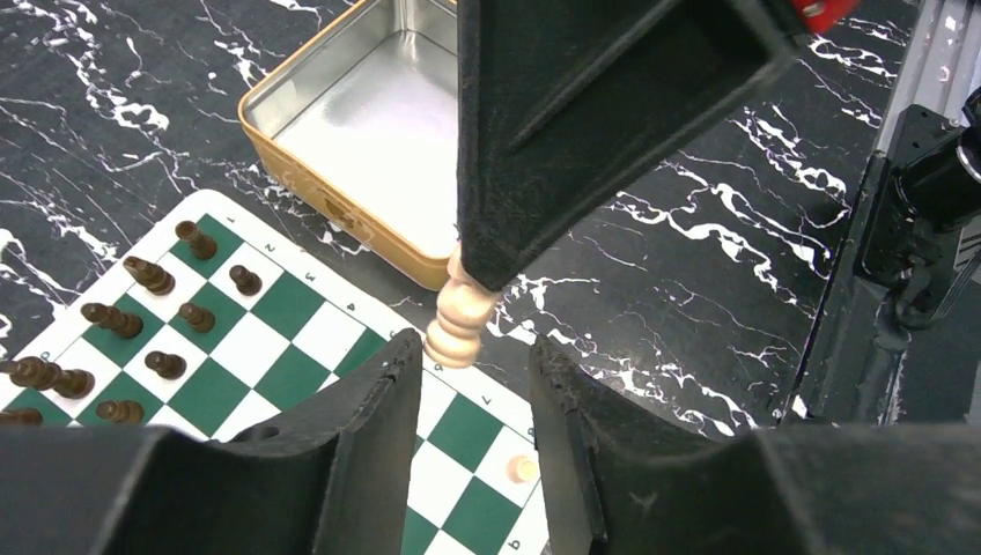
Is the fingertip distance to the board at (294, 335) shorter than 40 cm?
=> Yes
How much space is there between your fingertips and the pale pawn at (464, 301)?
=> About 0.026 m
